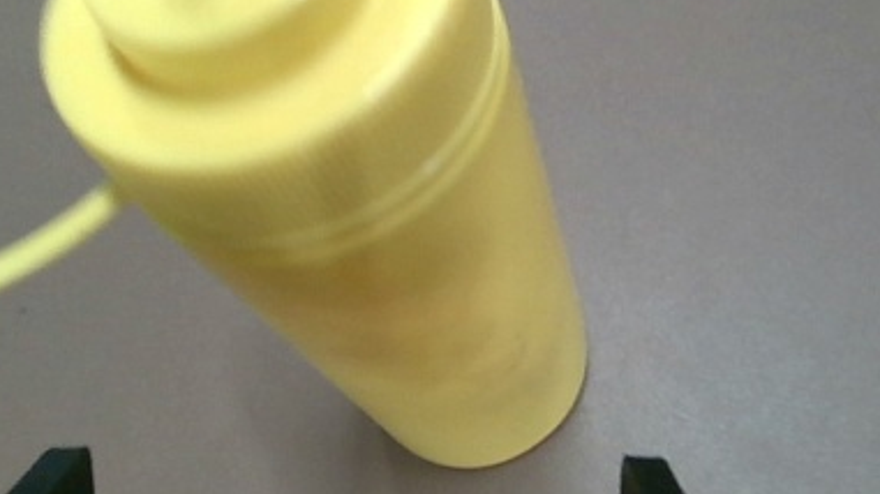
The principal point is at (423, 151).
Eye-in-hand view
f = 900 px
**Using the camera axes x right, y down, z forward, what are the x, y, z coordinates of the yellow squeeze bottle in inches?**
(-0.7, -0.5, 4.0)

